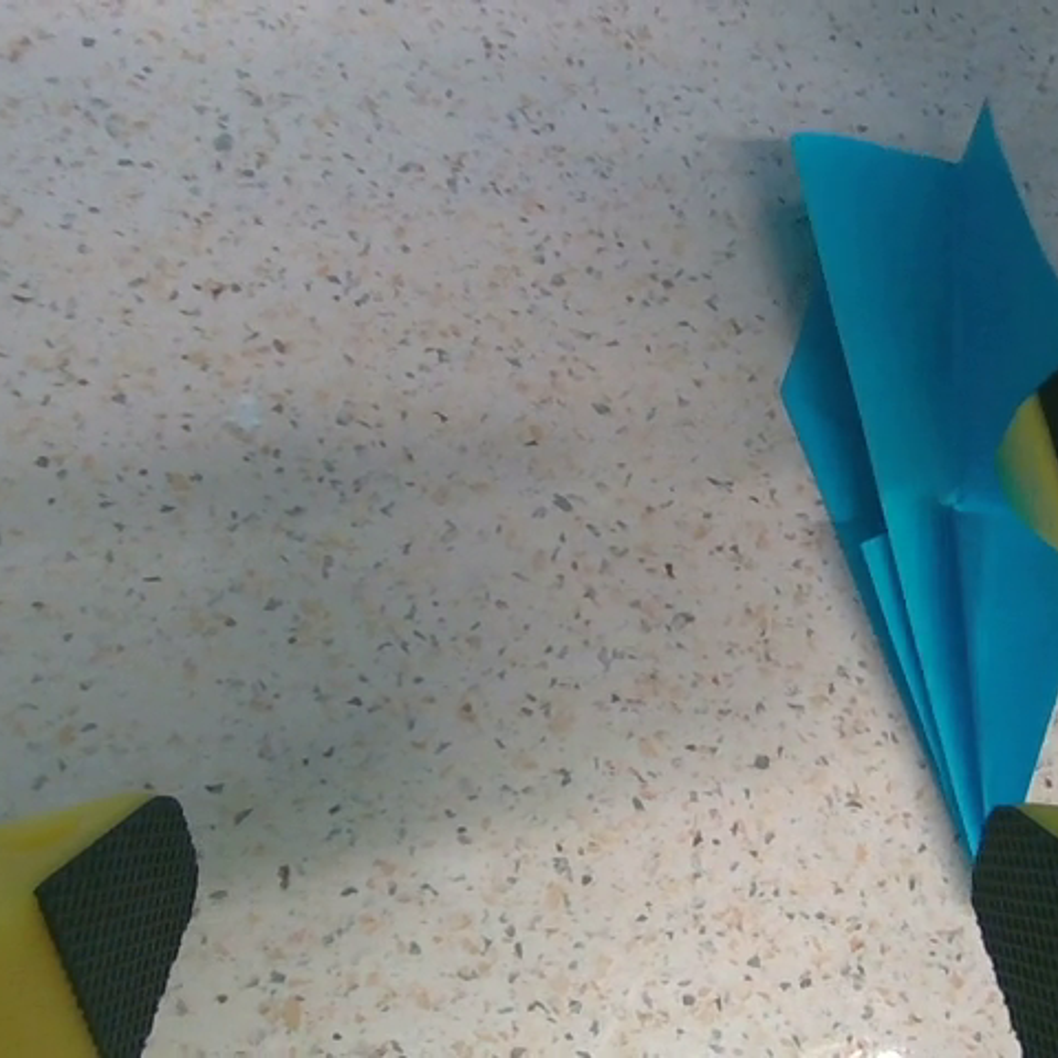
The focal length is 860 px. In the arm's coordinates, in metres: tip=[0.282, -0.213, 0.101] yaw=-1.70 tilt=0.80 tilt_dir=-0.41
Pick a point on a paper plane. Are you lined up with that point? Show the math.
Paper plane: pixel (924, 397)
Spot straight below the gripper: (466, 814)
Gap right in the image ≈ 0.116 m
Gap up in the image ≈ 0.104 m
Image right, in the arm's axes = (cos(yaw), sin(yaw)) = (cos(-1.70), sin(-1.70)) = (-0.129, -0.992)
Image up, in the arm's axes = (-sin(yaw), cos(yaw)) = (0.992, -0.129)
Move = gap right * image right + gap up * image up = 0.116 * (-0.129, -0.992) + 0.104 * (0.992, -0.129) = (0.088, -0.128) m
New position = tip + move = (0.282, -0.213) + (0.088, -0.128) = (0.370, -0.341) m
Length of the move = sqrt(0.088^2 + (-0.128)^2) = 0.155 m
Lined up (within 0.02 m)? 0.155 >= 0.02, so no
